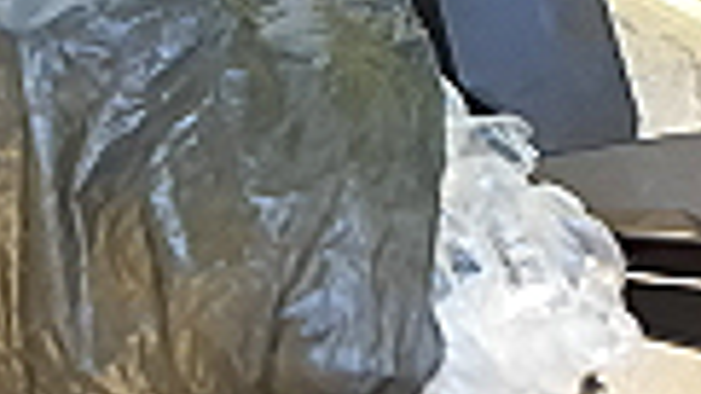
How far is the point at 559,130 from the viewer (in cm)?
55.9

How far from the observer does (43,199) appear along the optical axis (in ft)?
0.411

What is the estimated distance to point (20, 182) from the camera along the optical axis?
0.411 ft

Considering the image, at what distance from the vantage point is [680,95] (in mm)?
1033

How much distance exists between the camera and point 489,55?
1.761ft

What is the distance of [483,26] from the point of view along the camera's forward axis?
1.772 ft

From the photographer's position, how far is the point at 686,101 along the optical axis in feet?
3.409

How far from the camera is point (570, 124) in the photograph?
56.8cm

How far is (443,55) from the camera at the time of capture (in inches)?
21.04

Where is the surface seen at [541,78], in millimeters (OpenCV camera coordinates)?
(201, -126, 558)
